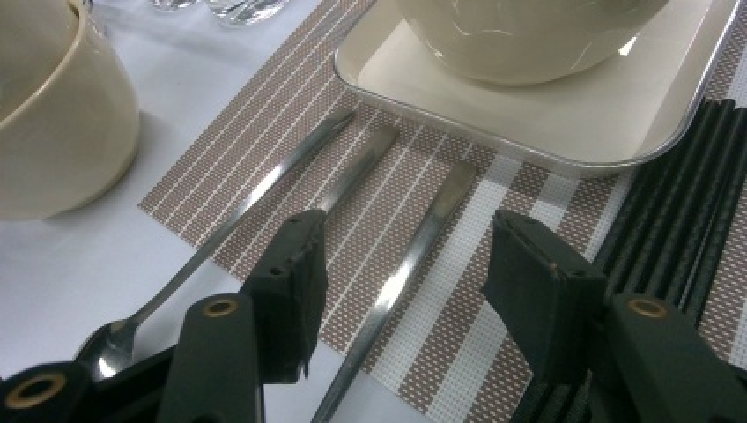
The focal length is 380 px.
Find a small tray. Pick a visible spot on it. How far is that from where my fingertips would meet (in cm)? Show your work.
Where the fingertips would meet: at (403, 241), depth ≈ 11.2 cm
Small tray: at (587, 124), depth ≈ 15.6 cm
Forward = object depth − fingertip depth = 15.6 − 11.2 = 4.4 cm
Right of the fingertips ≈ 8.0 cm
Down from the fingertips ≈ -4.5 cm
Straight-line distance = √(forward² + right² + down²) = √(4.4² + 8.0² + (-4.5)²) = 10.2 cm
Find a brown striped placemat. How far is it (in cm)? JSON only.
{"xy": [446, 360], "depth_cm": 13.0}
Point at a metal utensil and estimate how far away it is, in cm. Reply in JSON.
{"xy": [104, 353], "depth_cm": 14.3}
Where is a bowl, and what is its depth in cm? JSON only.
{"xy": [69, 133], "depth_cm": 16.7}
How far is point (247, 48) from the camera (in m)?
0.243
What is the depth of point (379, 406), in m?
0.128
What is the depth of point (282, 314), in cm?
7.2
